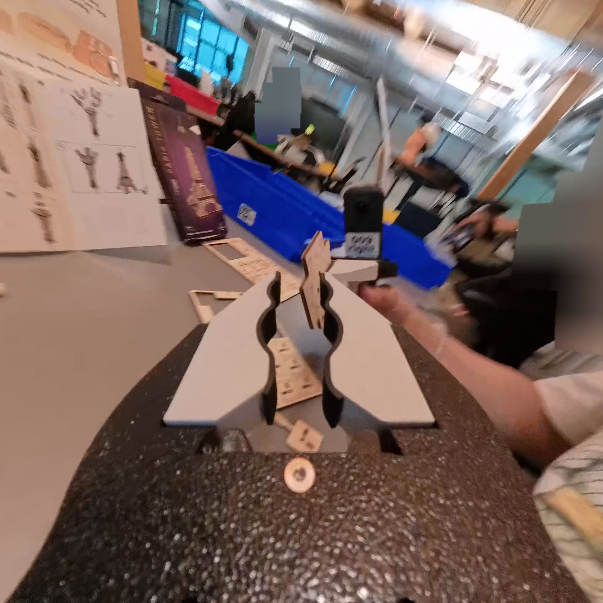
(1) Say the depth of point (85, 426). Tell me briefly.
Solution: Around 6.2 in.
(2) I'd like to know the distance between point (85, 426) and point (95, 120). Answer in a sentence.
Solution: It's about 11.7 in.
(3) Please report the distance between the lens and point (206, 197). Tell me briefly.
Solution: Roughly 16.0 in.
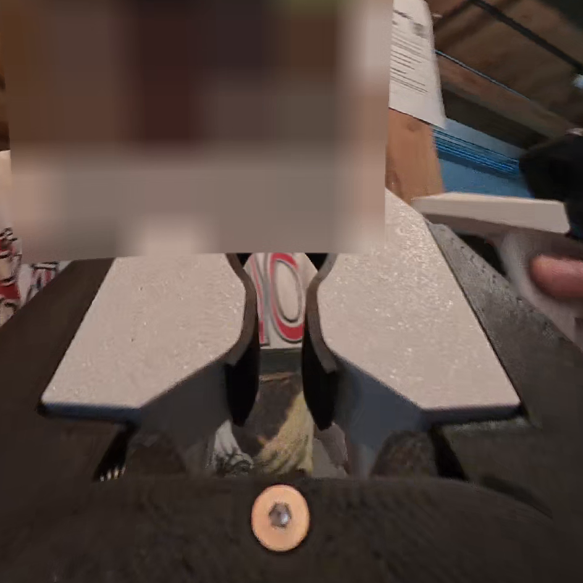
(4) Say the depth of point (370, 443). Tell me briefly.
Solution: Around 3.1 in.
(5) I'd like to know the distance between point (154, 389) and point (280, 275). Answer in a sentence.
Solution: It's about 16.8 in.
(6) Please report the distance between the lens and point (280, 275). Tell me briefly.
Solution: Roughly 19.5 in.
